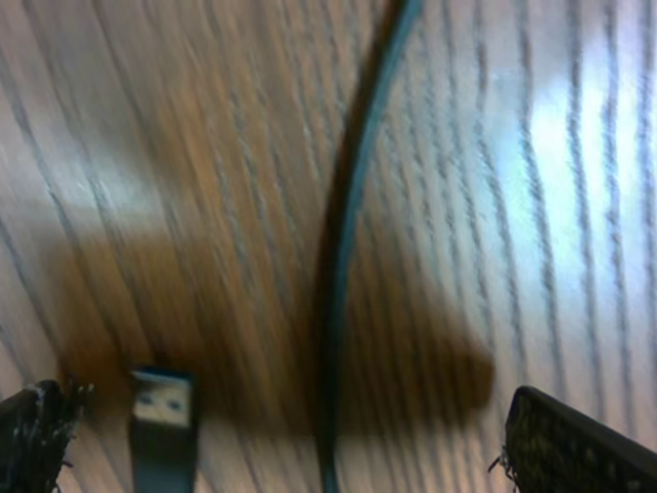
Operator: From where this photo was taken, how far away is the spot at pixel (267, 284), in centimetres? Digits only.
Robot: 9.6
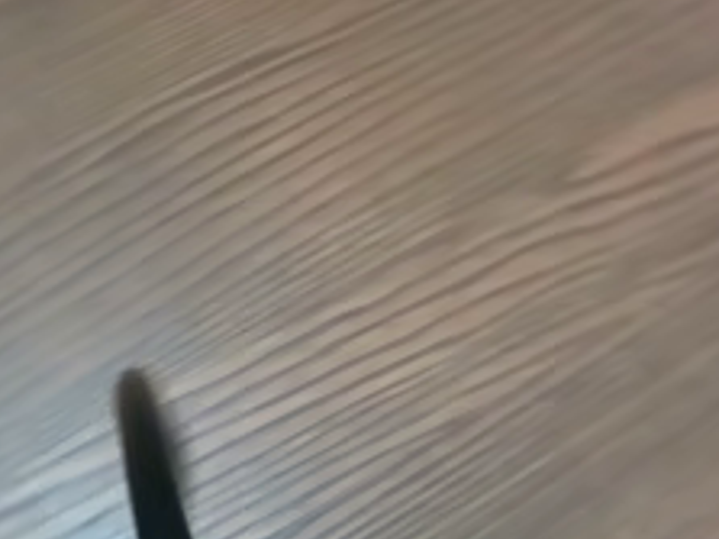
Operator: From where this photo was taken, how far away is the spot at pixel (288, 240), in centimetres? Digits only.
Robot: 45.4
